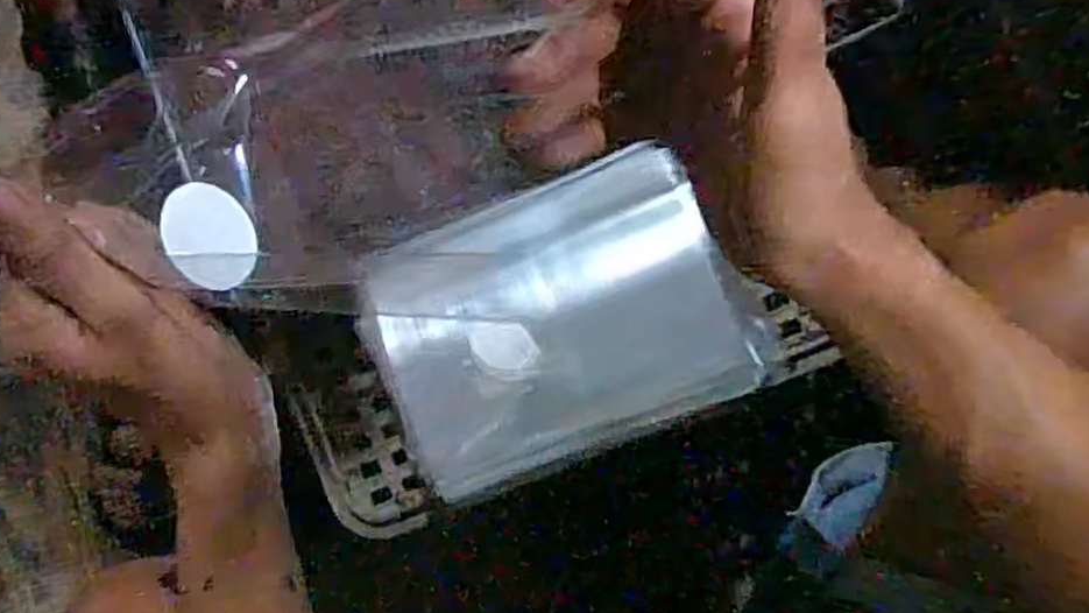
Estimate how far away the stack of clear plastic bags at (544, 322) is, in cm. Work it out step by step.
Opposite edges: (401, 424), (749, 279)
True size ≈ 23.7 cm
Apparent size = √((749 - 401)² + (424 - 279)²) = 377 px
Focal length ≈ 810 px
Depth = focal length · true size / apparent size = 810 · 23.7 / 377 = 50.9 cm
